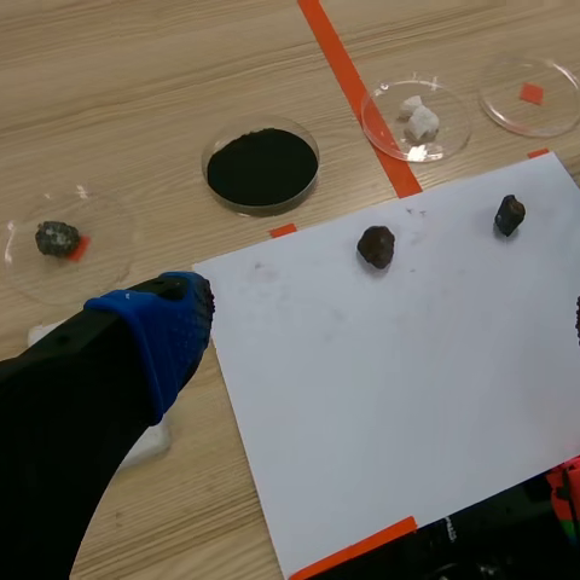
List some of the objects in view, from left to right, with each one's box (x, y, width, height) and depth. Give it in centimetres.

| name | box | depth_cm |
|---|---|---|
| clear petri dish | [1, 185, 134, 119] | 33.0 |
| white plastic object | [28, 321, 142, 150] | 26.9 |
| clear petri dish | [202, 115, 118, 101] | 36.7 |
| black powder | [207, 128, 111, 79] | 36.6 |
| orange tape strip | [290, 517, 128, 63] | 26.7 |
| orange tape strip | [298, 0, 124, 198] | 37.2 |
| dark brown rock | [358, 226, 37, 43] | 32.4 |
| clear petri dish | [361, 72, 110, 90] | 39.2 |
| white rock | [400, 95, 23, 26] | 38.7 |
| white rock | [405, 105, 35, 39] | 37.9 |
| dark brown rock | [494, 195, 32, 42] | 33.8 |

